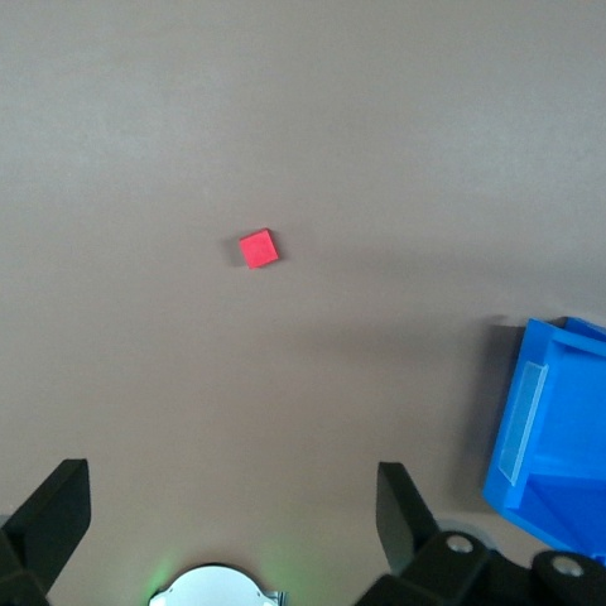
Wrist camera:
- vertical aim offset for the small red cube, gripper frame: Up: 9.8 cm
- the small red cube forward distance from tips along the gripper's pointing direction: 41.7 cm
